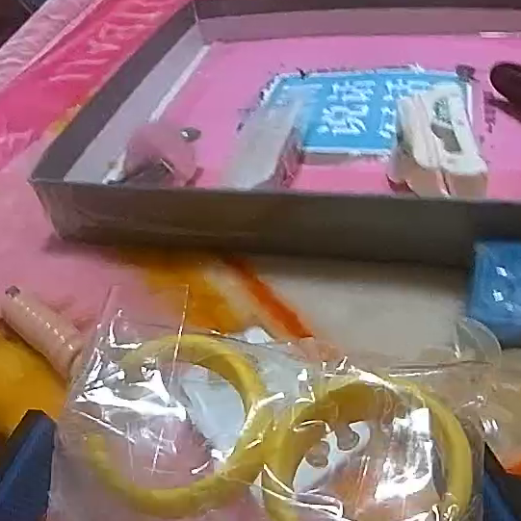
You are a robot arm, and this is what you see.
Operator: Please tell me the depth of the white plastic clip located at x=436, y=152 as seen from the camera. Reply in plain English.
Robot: Somewhere near 9.4 inches.
